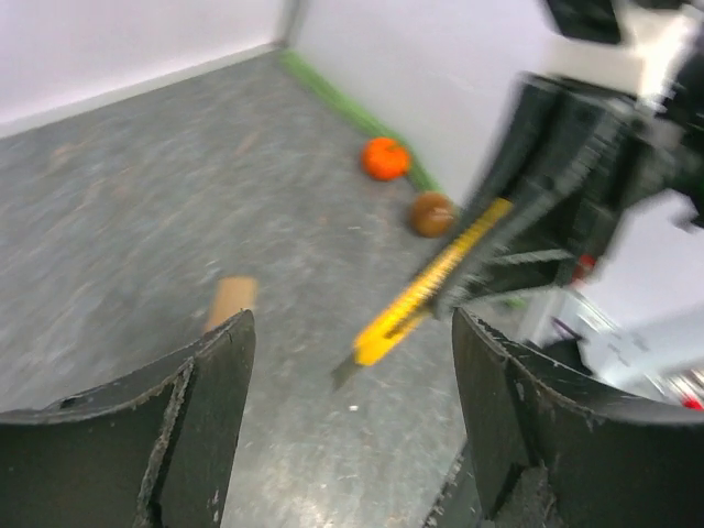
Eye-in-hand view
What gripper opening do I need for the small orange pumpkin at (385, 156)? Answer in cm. Around 8.5 cm
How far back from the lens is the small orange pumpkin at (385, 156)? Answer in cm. Around 75.6 cm
